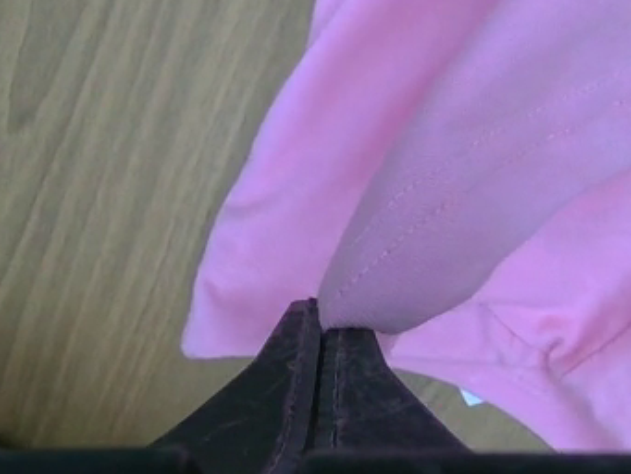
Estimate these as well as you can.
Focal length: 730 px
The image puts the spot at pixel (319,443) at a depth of 7.8 cm.
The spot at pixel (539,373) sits 23.4 cm from the camera.
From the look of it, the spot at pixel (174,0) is 24.0 cm from the camera.
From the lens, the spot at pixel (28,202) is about 27.7 cm away.
